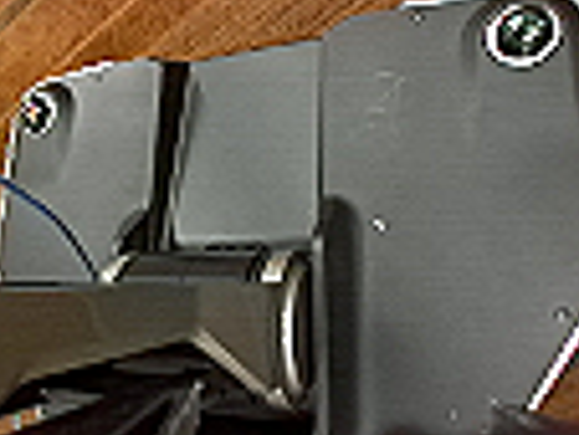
Seen from the camera, the spot at (315, 422) lies at a depth of 38 cm.
Of the spot at (33, 345) and the spot at (438, 171), the shallower in depth is the spot at (33, 345).
Judging by eye, the spot at (171, 202) is 52 cm from the camera.
Relative to the camera, the spot at (228, 243) sits at a depth of 48 cm.
